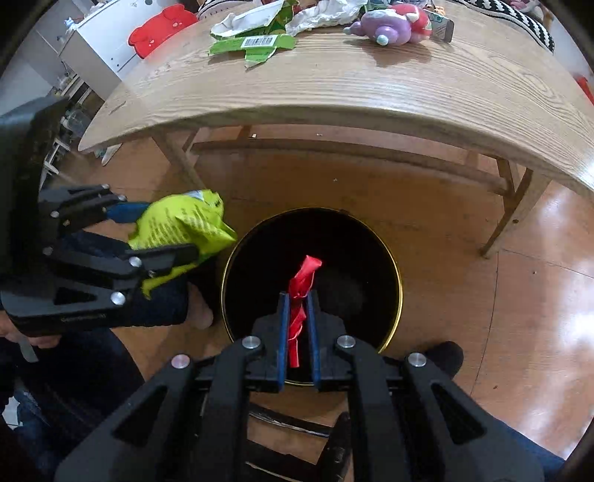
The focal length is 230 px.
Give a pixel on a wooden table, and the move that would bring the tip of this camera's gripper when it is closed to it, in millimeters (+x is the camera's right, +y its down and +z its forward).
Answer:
(353, 85), offset (38, -147, -1)

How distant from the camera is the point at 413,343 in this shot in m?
0.440

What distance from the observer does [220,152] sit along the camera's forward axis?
0.748 meters

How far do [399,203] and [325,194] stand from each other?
0.200m

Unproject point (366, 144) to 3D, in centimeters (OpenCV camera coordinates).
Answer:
(20.5, -29.4, 61.5)

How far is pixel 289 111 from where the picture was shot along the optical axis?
140 millimetres

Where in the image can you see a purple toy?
(386,26)

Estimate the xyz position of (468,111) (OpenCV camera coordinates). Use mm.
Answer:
(117, -90, 103)

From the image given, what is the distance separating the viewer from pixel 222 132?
2.560 ft

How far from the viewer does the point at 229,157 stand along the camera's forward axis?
72.8 centimetres

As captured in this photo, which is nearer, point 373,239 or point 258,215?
point 373,239

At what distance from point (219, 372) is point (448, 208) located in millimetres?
623

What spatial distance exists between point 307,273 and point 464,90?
181 mm

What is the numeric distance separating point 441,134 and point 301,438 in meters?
0.650

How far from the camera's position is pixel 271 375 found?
0.064 metres

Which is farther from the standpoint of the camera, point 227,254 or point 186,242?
point 227,254

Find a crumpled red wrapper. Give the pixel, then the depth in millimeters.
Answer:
(303, 281), 121 millimeters

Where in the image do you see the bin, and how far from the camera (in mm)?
(397, 274), 258 mm

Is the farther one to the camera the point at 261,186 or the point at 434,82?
the point at 261,186

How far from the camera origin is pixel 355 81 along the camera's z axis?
0.129 metres

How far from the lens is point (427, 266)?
47.8 cm
